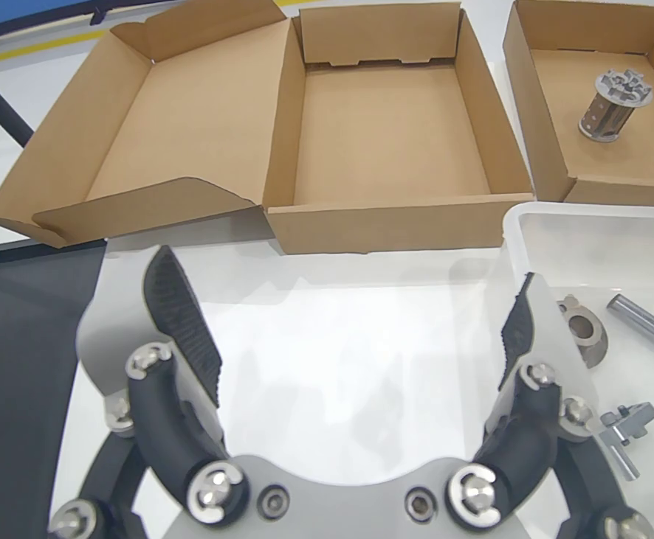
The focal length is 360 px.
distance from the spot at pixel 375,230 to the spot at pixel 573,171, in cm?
22.5
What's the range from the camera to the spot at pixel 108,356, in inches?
3.4
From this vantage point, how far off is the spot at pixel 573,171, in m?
0.346
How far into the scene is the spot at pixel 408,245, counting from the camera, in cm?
31.6
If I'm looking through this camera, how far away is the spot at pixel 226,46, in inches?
16.4
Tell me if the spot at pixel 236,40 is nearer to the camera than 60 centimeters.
yes
